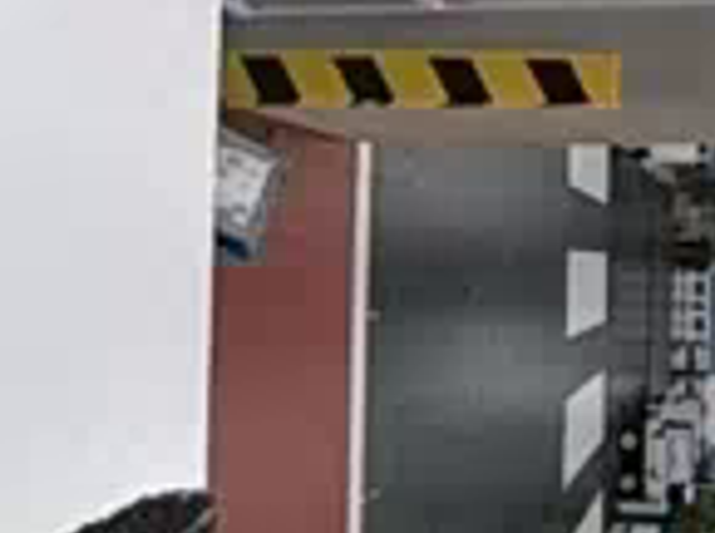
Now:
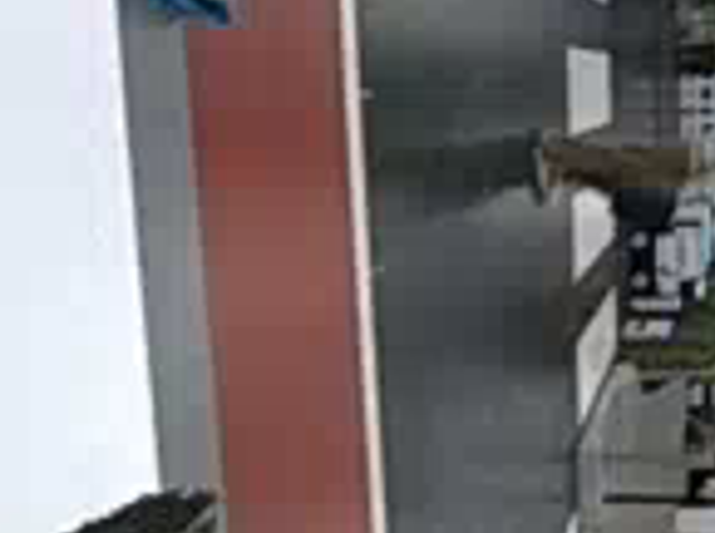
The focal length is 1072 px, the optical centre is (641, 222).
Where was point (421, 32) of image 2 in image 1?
[431, 244]
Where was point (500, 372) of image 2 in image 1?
out of view
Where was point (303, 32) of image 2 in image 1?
[316, 253]
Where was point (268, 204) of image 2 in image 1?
[265, 431]
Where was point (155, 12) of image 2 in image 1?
hidden
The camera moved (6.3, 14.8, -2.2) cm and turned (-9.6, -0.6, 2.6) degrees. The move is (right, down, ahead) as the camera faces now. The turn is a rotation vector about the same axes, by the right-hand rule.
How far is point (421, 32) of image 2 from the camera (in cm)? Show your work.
Match in image 1: (431, 244)
Lens distortion: small
Without the rotation = (431, 244) rotated by (9.6, 0.6, -2.6) degrees = (438, 73)
Shift in y = 73 - 32 = 41 px
Pixels from centre = 73 - 222 = -149 px
Depth = (focal length * move down - pixels from centre * move ahead) / shift = (1072 * 14.8 - (-149) * (-2.2)) / 41 = (15865.6 - 327.8) / 41 = 15537.8 / 41 = 379.0 cm
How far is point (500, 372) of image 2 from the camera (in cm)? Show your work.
Match in image 1: out of view, so can't triangulate
Depth: about 483.8 cm
